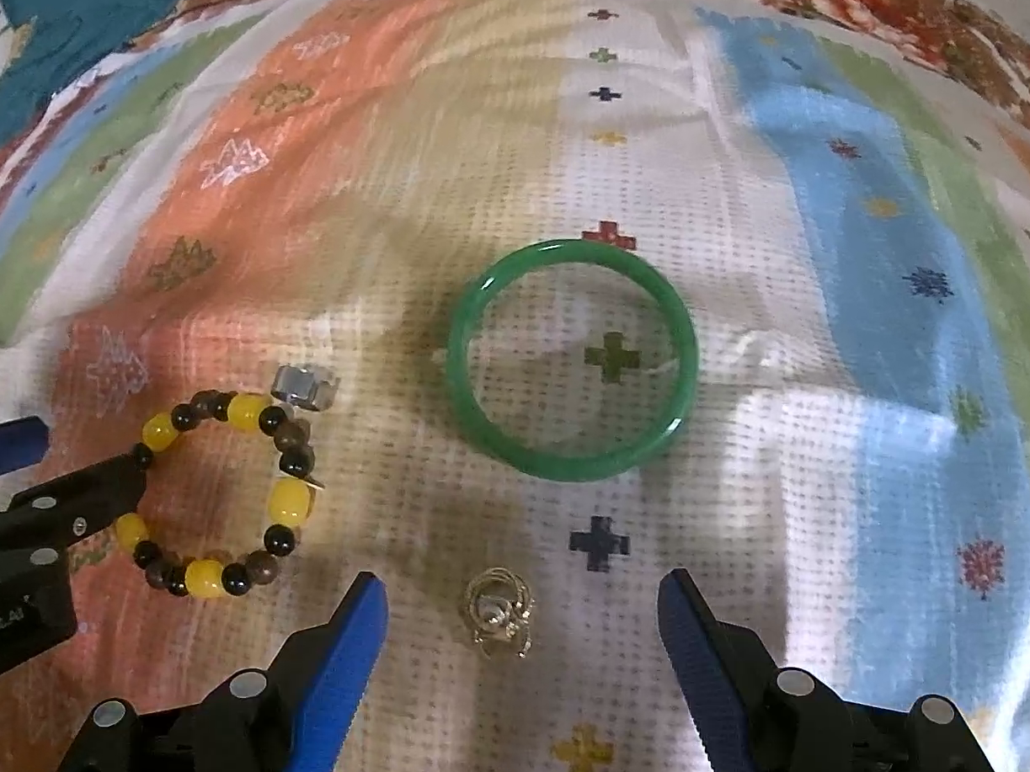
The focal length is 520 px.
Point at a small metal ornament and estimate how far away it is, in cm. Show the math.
Pixel: (497, 599)
Edges: (497, 647), (499, 568)
Span in pixels = √((499 - 497)² + (647 - 568)²) = 79 px
True span ≈ 2.1 cm
Depth = focal length × true span / span in pixels = 520 × 2.1 / 79 = 13.8 cm
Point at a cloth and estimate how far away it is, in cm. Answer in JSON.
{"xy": [932, 471], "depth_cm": 14.0}
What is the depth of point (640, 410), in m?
0.15
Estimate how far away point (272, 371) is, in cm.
15.6
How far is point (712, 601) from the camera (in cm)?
13.0
